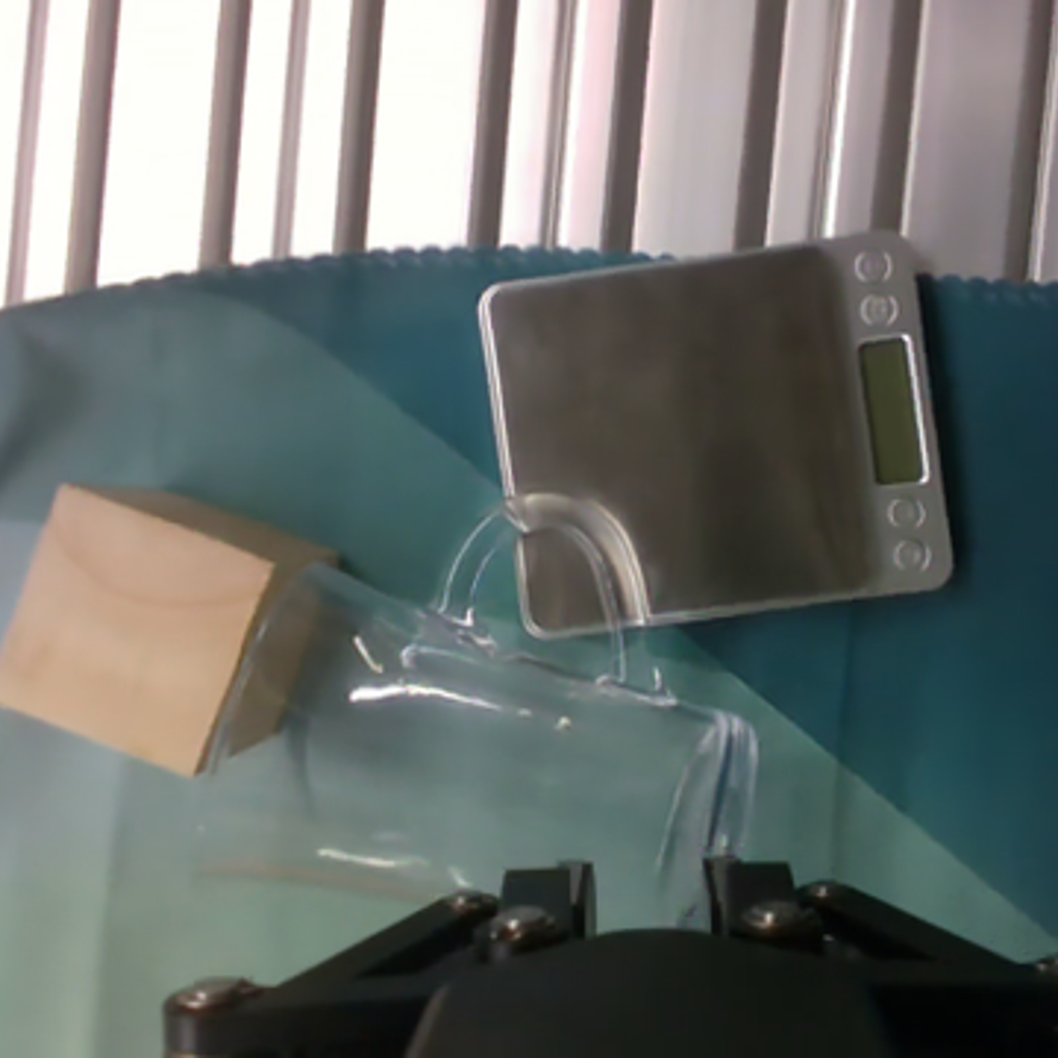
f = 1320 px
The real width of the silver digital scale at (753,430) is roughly 12 centimeters.
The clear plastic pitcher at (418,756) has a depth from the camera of 40 centimeters.
